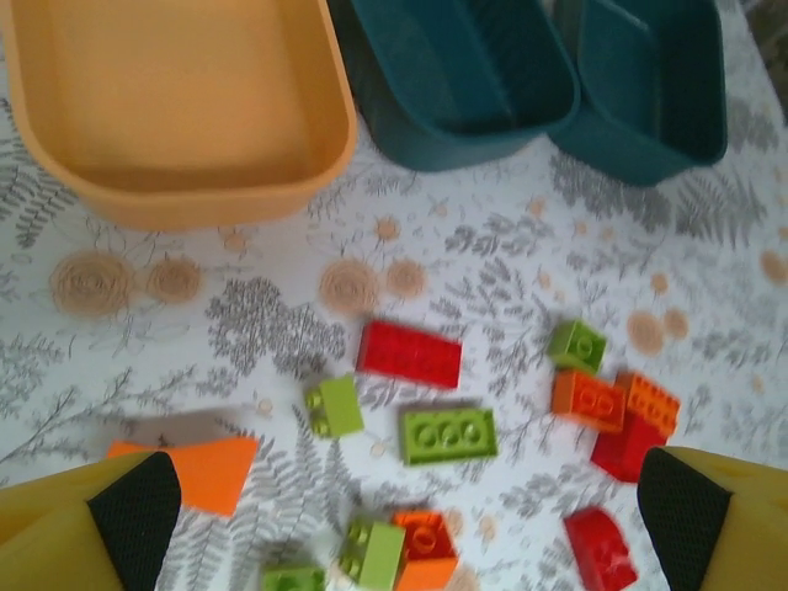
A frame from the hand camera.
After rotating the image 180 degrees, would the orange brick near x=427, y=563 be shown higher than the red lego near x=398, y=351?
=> yes
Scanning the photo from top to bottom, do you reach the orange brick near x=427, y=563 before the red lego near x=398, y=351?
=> no
